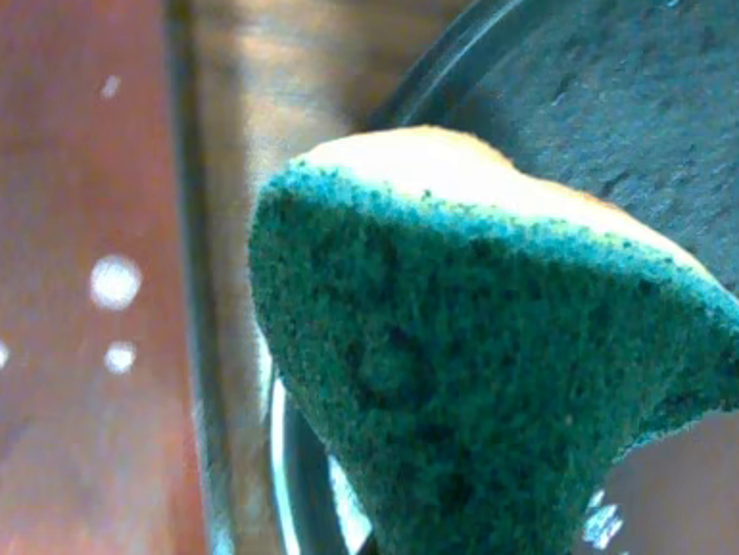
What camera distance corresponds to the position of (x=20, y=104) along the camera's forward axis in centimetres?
19.1

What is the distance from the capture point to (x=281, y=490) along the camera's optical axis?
20.5cm

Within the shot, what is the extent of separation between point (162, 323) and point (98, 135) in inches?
2.28

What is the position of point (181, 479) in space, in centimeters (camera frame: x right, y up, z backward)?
(-6.2, -6.8, -21.9)

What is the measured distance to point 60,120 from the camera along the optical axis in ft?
0.628

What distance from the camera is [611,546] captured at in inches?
8.62

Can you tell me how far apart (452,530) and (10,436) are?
19.8 cm

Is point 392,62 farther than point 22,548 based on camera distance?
No

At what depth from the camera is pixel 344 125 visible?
19.0 cm

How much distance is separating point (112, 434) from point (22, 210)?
0.075 meters

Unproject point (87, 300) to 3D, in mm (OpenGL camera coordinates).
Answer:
(-85, -7, -204)

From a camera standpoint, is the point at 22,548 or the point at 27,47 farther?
the point at 22,548

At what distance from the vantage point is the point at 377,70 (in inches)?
7.32

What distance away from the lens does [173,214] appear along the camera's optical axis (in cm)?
19.7

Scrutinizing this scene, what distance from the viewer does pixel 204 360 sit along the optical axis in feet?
0.682

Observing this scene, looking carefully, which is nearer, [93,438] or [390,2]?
[390,2]

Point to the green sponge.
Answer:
(478, 363)

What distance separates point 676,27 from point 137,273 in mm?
177
